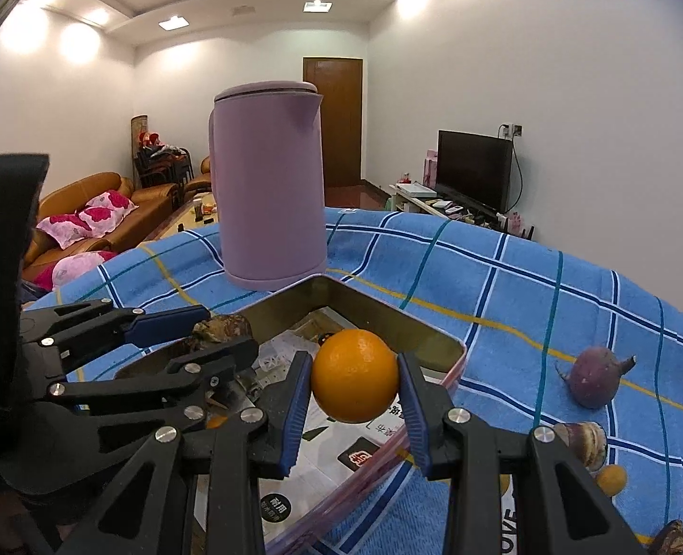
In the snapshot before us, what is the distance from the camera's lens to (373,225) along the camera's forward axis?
1.275ft

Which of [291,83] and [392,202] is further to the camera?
[392,202]

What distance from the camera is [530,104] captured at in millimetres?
1182

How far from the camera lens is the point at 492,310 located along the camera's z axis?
0.259 meters

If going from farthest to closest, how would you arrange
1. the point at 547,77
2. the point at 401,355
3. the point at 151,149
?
1. the point at 151,149
2. the point at 547,77
3. the point at 401,355

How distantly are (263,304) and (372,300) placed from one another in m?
0.086

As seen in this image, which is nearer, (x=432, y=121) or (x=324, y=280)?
(x=324, y=280)

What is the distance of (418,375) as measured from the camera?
0.318ft

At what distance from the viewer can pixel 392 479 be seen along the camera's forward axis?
140 mm

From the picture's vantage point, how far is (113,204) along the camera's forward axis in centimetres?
197.9

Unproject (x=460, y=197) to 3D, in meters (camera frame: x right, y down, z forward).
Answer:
(0.806, -0.546, 1.818)

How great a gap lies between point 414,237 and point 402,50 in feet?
10.830

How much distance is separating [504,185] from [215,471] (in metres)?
1.772

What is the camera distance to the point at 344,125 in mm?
3915

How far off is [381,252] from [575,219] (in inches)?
52.75

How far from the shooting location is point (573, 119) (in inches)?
36.90

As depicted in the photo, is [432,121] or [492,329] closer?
[492,329]

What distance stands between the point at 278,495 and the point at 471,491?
0.426 feet

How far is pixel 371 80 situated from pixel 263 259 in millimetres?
4252

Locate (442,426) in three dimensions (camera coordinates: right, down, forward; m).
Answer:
(0.028, 0.042, 0.072)

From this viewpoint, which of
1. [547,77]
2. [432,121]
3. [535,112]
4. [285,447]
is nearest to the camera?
[285,447]

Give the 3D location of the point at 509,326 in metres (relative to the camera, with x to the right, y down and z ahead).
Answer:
(0.160, 0.046, 0.243)

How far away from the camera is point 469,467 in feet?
0.175
